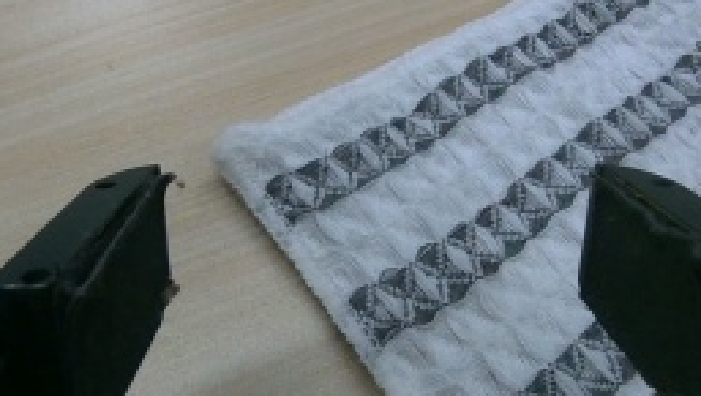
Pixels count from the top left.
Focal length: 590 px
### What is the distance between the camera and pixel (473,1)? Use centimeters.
20.3 cm

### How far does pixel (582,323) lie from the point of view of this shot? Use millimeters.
144 mm

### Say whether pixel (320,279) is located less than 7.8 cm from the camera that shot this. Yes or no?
no

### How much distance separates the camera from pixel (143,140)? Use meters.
0.162 m

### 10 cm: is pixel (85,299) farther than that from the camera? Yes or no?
no

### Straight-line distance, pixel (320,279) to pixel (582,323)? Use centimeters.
6.3 cm

